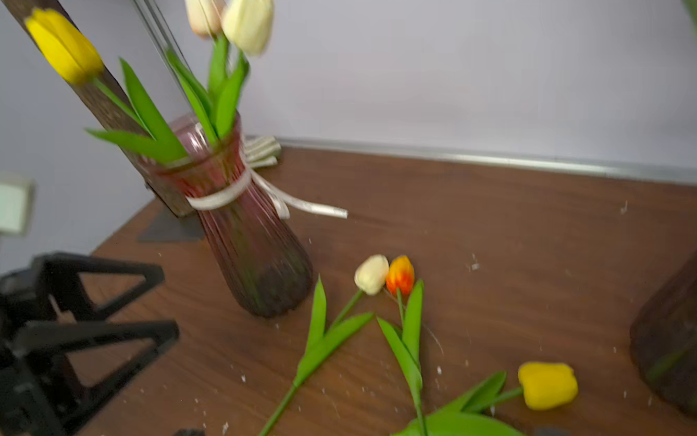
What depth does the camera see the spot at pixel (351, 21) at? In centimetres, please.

55.0 centimetres

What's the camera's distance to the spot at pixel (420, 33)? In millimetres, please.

512 millimetres

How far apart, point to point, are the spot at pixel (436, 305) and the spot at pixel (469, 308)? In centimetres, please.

3.6 centimetres

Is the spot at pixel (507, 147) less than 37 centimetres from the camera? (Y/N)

N

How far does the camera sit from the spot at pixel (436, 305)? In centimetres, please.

39.5 centimetres

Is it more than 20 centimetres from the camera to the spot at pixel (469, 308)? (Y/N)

Y

